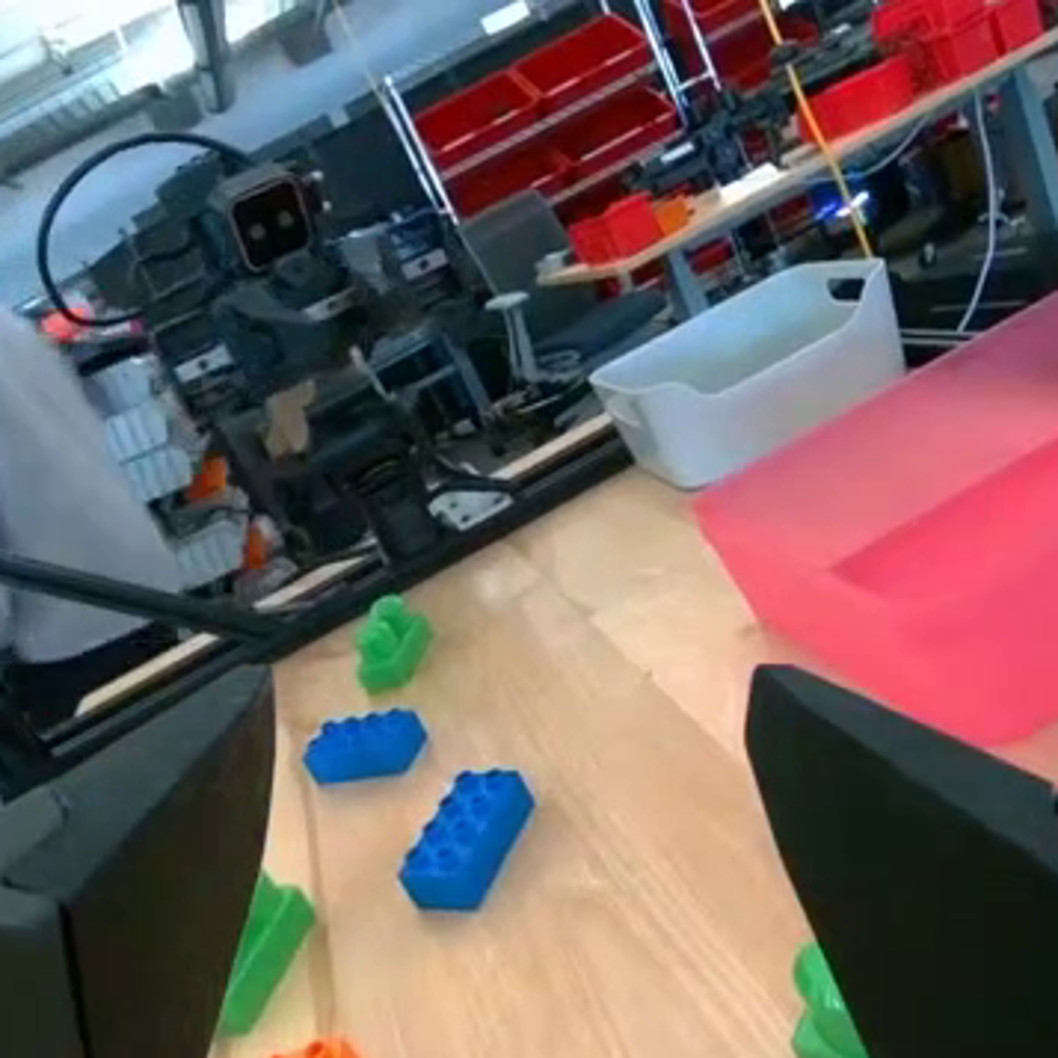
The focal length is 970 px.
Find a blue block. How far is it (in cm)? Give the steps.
Position in the image: (463, 846)
Endpoints: (426, 909), (506, 770)
Apparent size = sqrt((506 - 426)**2 + (909 - 770)**2) = 160 px
Physical size ~ 6.5 cm
Depth = focal length * physical size / apparent size = 970 * 6.5 / 160 = 39.4 cm
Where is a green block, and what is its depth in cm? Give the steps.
Position in the image: (398, 635)
Endpoints: (366, 690), (409, 612)
Apparent size = sqrt((409 - 366)**2 + (690 - 612)**2) = 89 px
Physical size ~ 5.6 cm
Depth = focal length * physical size / apparent size = 970 * 5.6 / 89 = 61.0 cm
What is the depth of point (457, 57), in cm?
383.9
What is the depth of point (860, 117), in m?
2.361
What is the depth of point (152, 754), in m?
0.081
